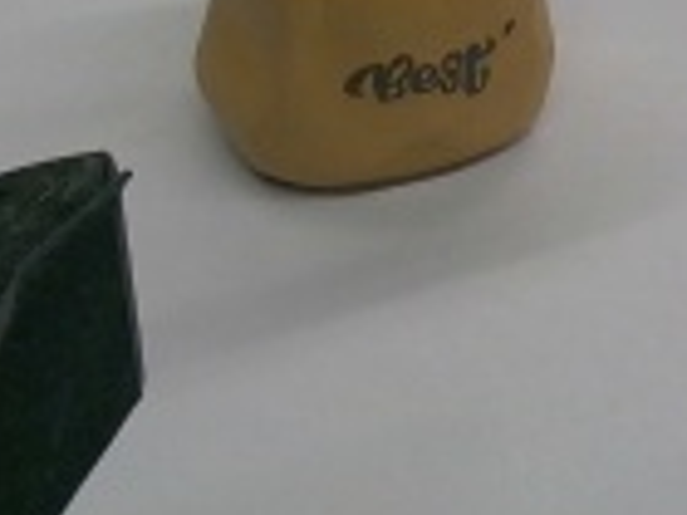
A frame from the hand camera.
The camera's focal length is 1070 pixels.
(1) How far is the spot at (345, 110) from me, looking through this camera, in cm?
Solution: 23.4 centimetres.
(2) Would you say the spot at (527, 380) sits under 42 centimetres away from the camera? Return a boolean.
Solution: True
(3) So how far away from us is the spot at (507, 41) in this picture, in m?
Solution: 0.235 metres.
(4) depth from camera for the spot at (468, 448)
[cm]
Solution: 20.1 centimetres.
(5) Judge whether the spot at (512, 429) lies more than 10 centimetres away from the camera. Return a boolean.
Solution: True
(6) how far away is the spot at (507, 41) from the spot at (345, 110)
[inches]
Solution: 1.6 inches.
